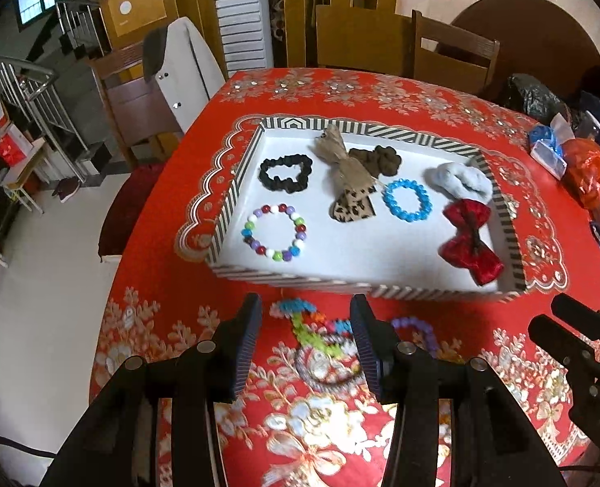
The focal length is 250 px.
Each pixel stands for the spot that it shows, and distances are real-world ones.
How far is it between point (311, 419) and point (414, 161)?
338 millimetres

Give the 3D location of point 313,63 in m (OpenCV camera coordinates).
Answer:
(0.054, -0.762, 0.864)

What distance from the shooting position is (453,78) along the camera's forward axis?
0.68 metres

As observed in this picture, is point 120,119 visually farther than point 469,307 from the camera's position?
Yes

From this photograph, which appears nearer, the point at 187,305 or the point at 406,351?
the point at 406,351

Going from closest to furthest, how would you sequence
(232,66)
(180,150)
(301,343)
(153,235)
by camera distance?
(301,343) → (153,235) → (180,150) → (232,66)

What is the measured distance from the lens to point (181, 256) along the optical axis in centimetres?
25.8

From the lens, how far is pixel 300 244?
25.5cm

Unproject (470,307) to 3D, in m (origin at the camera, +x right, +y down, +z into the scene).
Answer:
(0.181, 0.069, 0.216)

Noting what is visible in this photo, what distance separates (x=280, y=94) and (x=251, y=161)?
22.6 centimetres

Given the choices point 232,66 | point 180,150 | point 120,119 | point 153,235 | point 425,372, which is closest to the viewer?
point 425,372

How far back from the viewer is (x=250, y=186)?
11.77 inches

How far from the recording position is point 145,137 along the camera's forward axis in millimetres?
760

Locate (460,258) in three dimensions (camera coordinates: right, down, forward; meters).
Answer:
(0.174, 0.017, 0.232)

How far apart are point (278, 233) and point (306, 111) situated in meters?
0.25

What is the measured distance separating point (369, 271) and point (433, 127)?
0.32 meters

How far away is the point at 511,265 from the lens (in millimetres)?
211

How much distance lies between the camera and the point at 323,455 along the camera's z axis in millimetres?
158

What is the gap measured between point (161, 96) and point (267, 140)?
0.64 metres

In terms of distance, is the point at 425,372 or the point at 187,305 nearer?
the point at 425,372

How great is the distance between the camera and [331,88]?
1.429ft

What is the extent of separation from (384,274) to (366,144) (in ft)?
0.64

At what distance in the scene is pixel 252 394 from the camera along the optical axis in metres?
0.19
